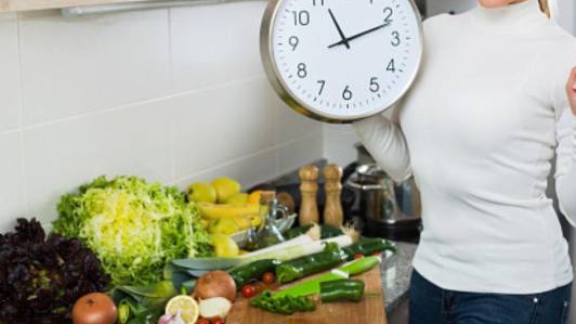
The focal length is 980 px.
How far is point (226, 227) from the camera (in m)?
2.299
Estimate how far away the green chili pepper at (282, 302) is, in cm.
190.1
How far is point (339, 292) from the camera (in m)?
1.938
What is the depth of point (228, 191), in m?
2.514
